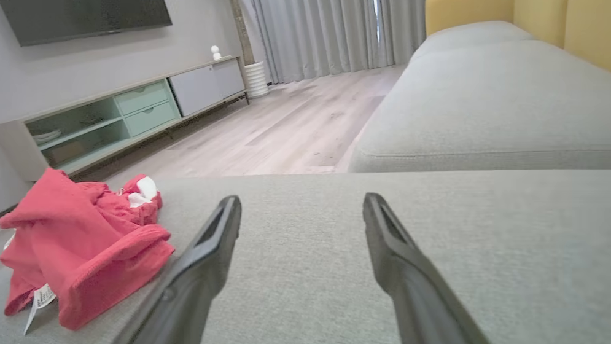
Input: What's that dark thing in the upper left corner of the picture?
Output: A wall-mounted TV.
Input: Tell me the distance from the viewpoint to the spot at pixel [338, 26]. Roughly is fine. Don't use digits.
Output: Three hundred forty-nine centimetres
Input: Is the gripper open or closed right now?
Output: It's open.
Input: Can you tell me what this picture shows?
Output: A gripper's two dark fingers reach over a grey sofa with a crumpled red garment on the left, in a living room with a TV, a low cabinet, wooden flooring and grey curtains.
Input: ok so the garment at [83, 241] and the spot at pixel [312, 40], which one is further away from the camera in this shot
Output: The spot at pixel [312, 40]
